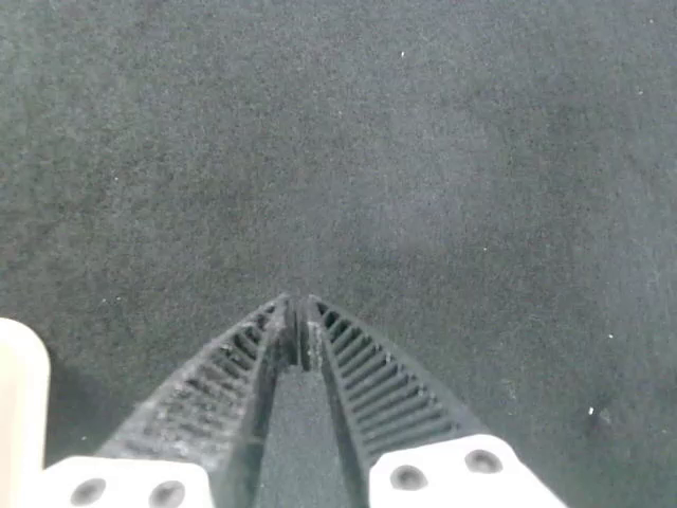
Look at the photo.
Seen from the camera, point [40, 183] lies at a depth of 173 millimeters.
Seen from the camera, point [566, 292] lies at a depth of 200 millimeters.
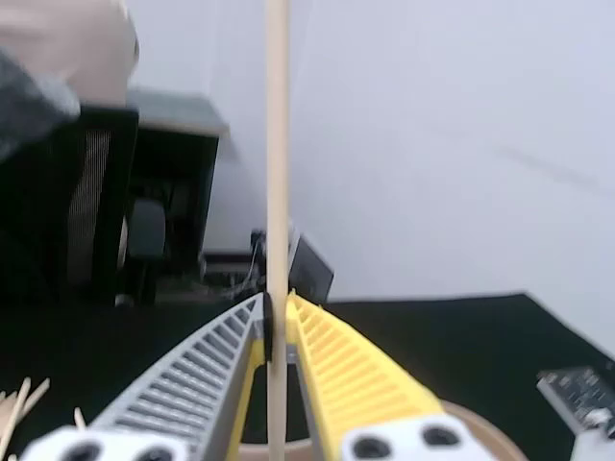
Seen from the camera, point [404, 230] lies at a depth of 1051 millimeters.
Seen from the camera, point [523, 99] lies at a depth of 757 millimeters.
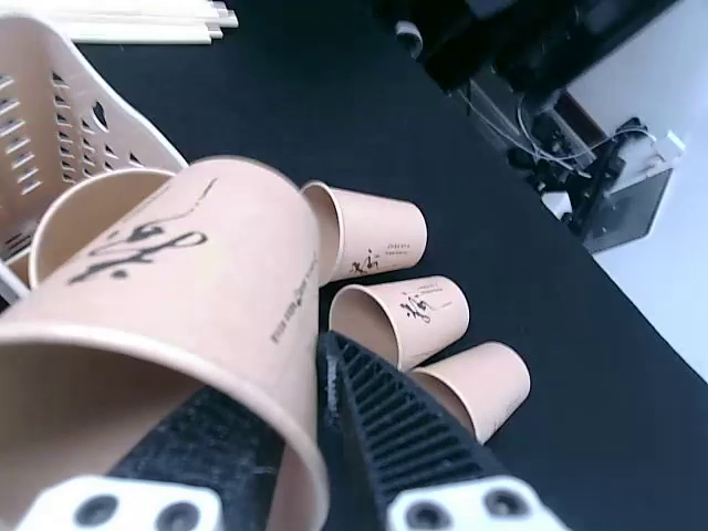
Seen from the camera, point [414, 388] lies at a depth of 107 millimeters.
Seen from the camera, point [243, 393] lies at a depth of 87 millimeters.
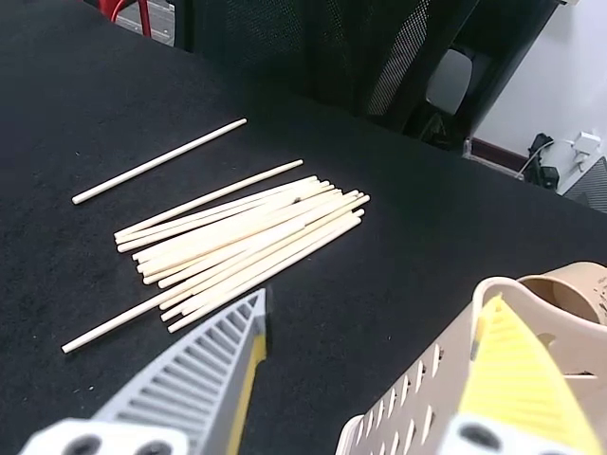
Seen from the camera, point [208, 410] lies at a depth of 85 millimeters.
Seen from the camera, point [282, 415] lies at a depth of 283 millimeters.
